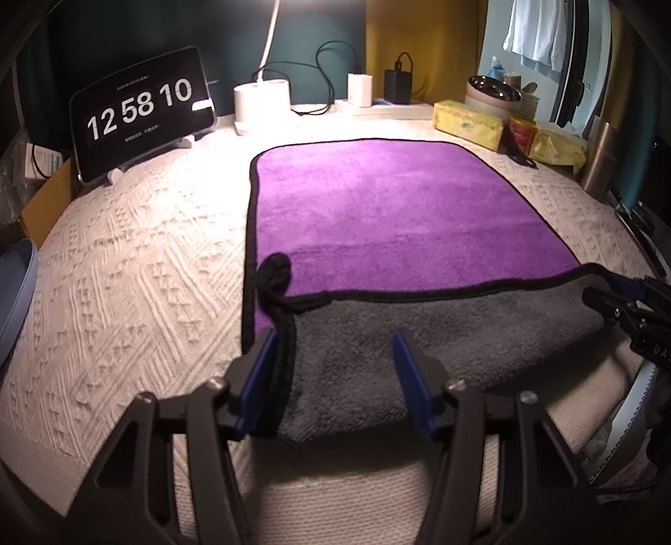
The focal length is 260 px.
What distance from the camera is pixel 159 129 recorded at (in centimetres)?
28.5

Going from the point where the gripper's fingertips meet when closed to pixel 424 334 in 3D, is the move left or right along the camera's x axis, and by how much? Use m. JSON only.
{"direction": "right", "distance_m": 0.046}

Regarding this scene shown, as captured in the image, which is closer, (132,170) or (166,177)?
(166,177)

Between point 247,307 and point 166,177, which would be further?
point 166,177

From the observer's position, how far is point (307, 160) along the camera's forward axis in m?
0.258

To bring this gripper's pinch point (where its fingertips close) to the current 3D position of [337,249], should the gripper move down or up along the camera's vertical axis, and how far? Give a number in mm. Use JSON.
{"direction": "up", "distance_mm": 49}

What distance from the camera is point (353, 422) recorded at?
0.088 m

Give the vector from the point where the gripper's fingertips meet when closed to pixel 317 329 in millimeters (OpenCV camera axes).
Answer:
(-7, -6, -8)

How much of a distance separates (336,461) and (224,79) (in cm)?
53.2

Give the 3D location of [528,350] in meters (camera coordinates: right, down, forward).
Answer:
(0.102, 0.041, 0.101)

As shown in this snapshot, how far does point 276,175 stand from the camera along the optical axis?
0.236 m

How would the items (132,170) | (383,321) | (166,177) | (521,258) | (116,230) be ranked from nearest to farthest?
(383,321) → (521,258) → (116,230) → (166,177) → (132,170)

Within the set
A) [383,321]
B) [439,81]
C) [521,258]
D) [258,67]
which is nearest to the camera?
[383,321]

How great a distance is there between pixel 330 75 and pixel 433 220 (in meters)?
0.373

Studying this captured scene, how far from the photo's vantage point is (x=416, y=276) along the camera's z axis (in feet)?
0.507

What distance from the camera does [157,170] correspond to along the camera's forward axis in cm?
26.8

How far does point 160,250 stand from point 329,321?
150mm

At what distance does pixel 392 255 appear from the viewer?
16.7cm

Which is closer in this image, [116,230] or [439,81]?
[116,230]

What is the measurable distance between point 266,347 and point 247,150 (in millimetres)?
276

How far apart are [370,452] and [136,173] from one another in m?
0.412

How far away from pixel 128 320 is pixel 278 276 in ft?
0.367

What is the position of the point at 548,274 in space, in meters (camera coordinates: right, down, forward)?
(0.175, 0.003, 0.153)

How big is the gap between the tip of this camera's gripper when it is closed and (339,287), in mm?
31

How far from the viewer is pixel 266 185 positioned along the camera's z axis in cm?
22.4

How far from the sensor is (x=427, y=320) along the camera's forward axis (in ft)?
0.417

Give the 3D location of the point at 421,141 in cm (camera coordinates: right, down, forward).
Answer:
(12.3, -18.1, 31.1)
